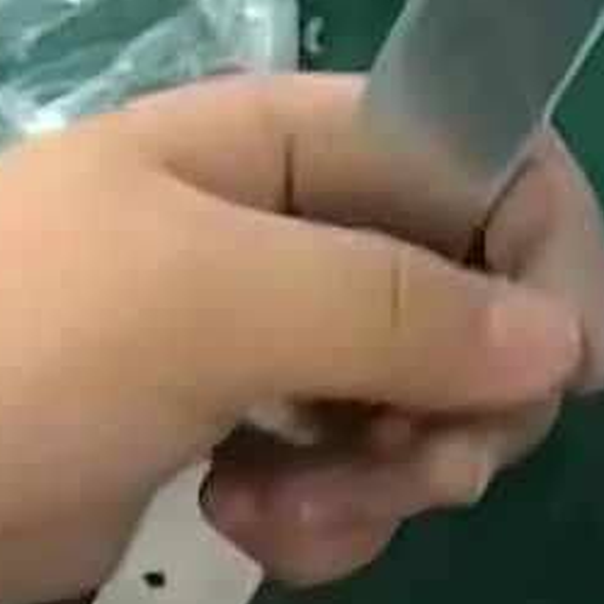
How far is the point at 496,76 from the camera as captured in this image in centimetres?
20.9

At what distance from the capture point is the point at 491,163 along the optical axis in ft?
0.708

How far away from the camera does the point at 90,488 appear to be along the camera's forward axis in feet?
0.665

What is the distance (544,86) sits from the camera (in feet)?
0.688

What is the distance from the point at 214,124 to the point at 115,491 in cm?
5.5

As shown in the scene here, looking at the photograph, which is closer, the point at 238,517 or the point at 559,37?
the point at 559,37

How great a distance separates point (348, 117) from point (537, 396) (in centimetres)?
4.9

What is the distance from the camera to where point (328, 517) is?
0.738 feet

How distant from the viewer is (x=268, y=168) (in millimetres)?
217

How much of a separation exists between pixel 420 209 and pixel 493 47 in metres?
0.026

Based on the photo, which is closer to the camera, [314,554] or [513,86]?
[513,86]

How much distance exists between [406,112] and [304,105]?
1.5cm

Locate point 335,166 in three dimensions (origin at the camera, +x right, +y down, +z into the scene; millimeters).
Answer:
(5, -20, 217)

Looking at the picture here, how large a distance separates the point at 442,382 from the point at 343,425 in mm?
31

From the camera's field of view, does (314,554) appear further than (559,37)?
Yes

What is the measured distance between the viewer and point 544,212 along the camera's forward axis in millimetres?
211

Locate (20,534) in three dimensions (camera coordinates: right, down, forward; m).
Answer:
(-0.042, 0.035, 0.214)

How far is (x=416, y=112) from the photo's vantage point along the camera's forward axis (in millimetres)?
213

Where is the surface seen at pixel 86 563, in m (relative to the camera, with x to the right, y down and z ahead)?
(-0.035, 0.043, 0.234)

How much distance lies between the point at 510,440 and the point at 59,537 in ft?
0.228

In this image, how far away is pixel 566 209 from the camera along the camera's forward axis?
21.0 cm
